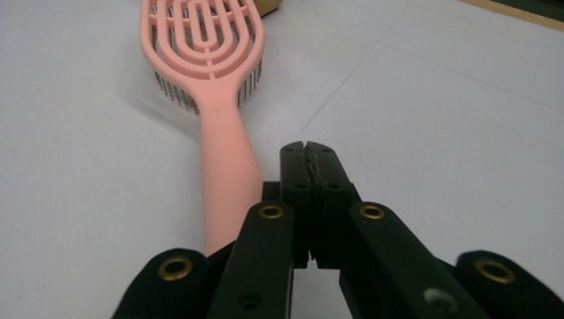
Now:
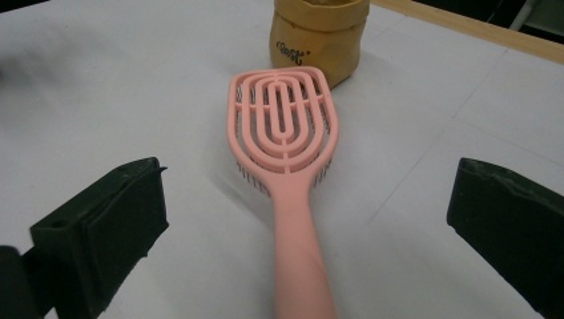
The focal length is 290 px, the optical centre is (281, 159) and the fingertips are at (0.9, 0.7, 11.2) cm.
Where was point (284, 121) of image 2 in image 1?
[206, 31]
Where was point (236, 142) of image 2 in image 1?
[153, 52]
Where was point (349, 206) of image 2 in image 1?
[282, 117]
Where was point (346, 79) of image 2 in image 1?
[274, 10]
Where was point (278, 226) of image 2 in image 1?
[204, 127]
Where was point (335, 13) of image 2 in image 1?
out of view
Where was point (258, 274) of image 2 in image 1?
[188, 185]
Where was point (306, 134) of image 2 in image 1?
[231, 42]
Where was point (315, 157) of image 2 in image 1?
[242, 62]
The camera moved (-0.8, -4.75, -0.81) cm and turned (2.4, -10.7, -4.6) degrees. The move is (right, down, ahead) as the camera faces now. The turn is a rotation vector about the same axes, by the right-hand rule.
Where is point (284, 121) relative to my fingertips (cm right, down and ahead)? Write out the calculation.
Same point in image 1: (206, 31)
Lens distortion: small
With the camera's turn undone = (206, 31) rotated by (-2.4, 10.7, 4.6) degrees = (272, 45)
Shift in y = 45 - 121 = -76 px
Pixels from centre = 45 - 159 = -114 px
Depth = (focal length * move down - pixels from centre * move ahead) / shift = (290 * (-4.75) - (-114) * (-0.81)) / (-76) = (-1377.5 - 92.34) / (-76) = -1469.84 / (-76) = 19.3 cm
Right of the camera = (x - centre x) * depth / focal length = (284 - 281) * 19.3 / 290 = 0.2 cm
Down from the camera = (y - centre y) * depth / focal length = (121 - 159) * 19.3 / 290 = -2.5 cm
Offset = (right, down, depth) - fingertips = (0.2, -2.5, 19.3) - (0.9, 0.7, 11.2) = (-0.7, -3.2, 8.1) cm
Would closing now pinch that exact spot? no
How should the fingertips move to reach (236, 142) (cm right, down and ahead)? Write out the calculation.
Same point in image 1: (153, 52)
Lens distortion: small
With the camera's turn undone = (153, 52) rotated by (-2.4, 10.7, 4.6) degrees = (222, 64)
Shift in y = 64 - 142 = -78 px
Pixels from centre = 64 - 159 = -95 px
Depth = (focal length * move down - pixels from centre * move ahead) / shift = (290 * (-4.75) - (-95) * (-0.81)) / (-78) = (-1377.5 - 76.95) / (-78) = -1454.45 / (-78) = 18.6 cm
Right of the camera = (x - centre x) * depth / focal length = (236 - 281) * 18.6 / 290 = -2.9 cm
Down from the camera = (y - centre y) * depth / focal length = (142 - 159) * 18.6 / 290 = -1.1 cm
Offset = (right, down, depth) - fingertips = (-2.9, -1.1, 18.6) - (0.9, 0.7, 11.2) = (-3.8, -1.8, 7.4) cm
Would closing now pinch that exact spot? no
